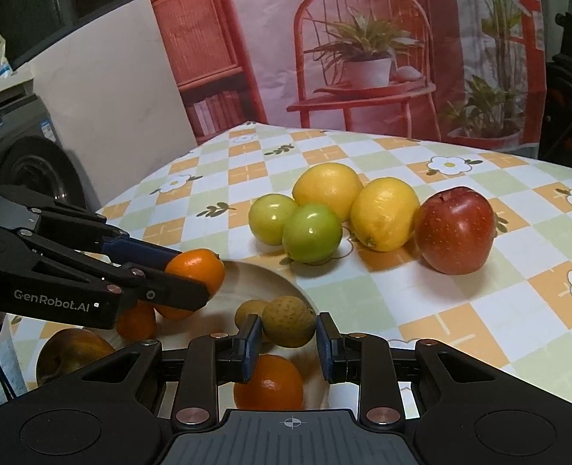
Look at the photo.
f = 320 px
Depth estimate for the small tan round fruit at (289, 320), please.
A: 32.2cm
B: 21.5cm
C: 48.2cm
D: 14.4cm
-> D
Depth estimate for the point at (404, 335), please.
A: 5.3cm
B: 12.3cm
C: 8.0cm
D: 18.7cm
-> D
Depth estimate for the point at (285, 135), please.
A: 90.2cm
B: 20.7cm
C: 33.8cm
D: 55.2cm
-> D
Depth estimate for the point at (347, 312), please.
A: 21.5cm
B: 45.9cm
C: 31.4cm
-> A
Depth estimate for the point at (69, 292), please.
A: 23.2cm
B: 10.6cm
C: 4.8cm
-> B
